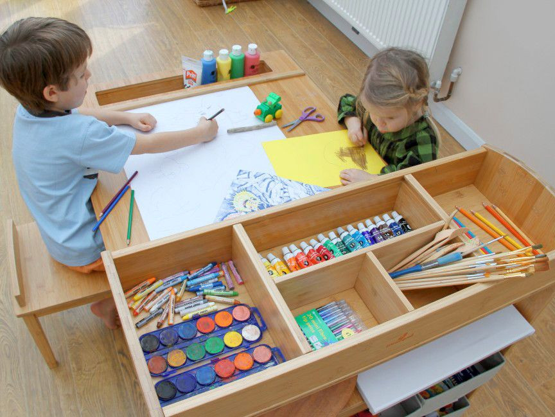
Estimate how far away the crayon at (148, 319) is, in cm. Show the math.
Opposite edges: (135, 327), (163, 308)
Physical span parallel to the image plane: about 7.5 cm
Span in pixels = sqrt((163 - 135)^2 + (327 - 308)^2) = 34 px
Focal length: about 480 px
Distance = focal length * physical span / span in pixels = 480 * 7.5 / 34 = 105.9 cm
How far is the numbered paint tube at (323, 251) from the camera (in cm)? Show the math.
Opposite edges: (312, 239), (330, 259)
Physical span parallel to the image plane: about 6.8 cm
Span in pixels = sqrt((330 - 312)^2 + (259 - 239)^2) = 27 px
Distance = focal length * physical span / span in pixels = 480 * 6.8 / 27 = 120.9 cm
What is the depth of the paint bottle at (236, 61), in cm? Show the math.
Opposite edges: (237, 44), (237, 78)
Physical span parallel to the image plane: about 12.3 cm
Span in pixels = 78 - 44 = 34 px
Distance = focal length * physical span / span in pixels = 480 * 12.3 / 34 = 173.6 cm
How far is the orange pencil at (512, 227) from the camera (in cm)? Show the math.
Opposite edges: (484, 203), (540, 253)
Physical span parallel to the image plane: about 20.8 cm
Span in pixels = sqrt((540 - 484)^2 + (253 - 203)^2) = 75 px
Distance = focal length * physical span / span in pixels = 480 * 20.8 / 75 = 133.1 cm
